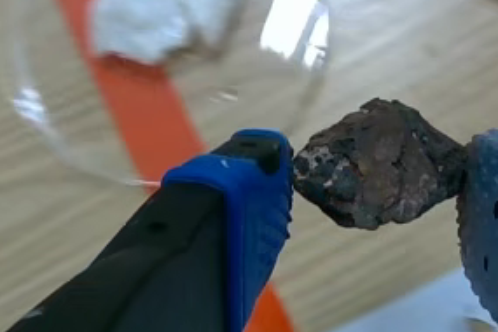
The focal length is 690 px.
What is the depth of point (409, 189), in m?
0.143
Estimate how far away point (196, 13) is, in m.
0.183
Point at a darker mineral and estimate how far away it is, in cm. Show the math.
Position in the image: (381, 166)
Edges: (339, 222), (421, 118)
Size in pixels = √((421 - 339)² + (222 - 118)²) = 132 px
Physical size ≈ 2.8 cm
Depth = focal length · physical size / size in pixels = 690 · 2.8 / 132 = 14.6 cm
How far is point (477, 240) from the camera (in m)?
0.143
